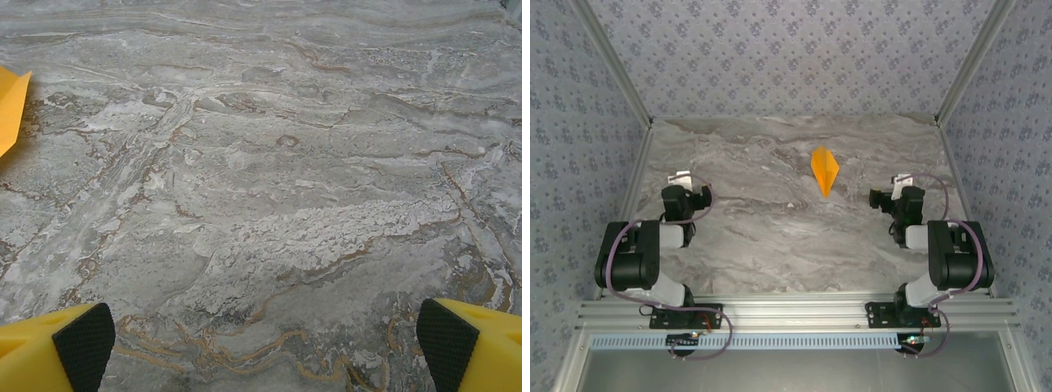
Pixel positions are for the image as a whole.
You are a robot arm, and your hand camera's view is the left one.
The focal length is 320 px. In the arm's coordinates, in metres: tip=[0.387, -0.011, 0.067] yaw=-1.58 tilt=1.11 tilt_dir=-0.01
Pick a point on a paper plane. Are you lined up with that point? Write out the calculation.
Paper plane: at (11, 102)
Going straight down, the gripper lands at: (267, 356)
Offset right in the picture ≈ -0.184 m
Offset up in the picture ≈ 0.169 m
Picture right, in the arm's axes = (cos(yaw), sin(yaw)) = (cos(-1.58), sin(-1.58)) = (-0.009, -1.000)
Picture up, in the arm's axes = (-sin(yaw), cos(yaw)) = (1.000, -0.009)
Move = offset right × picture right + offset up × picture up = -0.184 × (-0.009, -1.000) + 0.169 × (1.000, -0.009) = (0.171, 0.182) m
Goal = tip + move = (0.387, -0.011) + (0.171, 0.182) = (0.558, 0.171) m
Distance to move = √(0.171² + 0.182²) = 0.250 m
Lined up (within 0.02 m)? 0.250 ≥ 0.02, so no
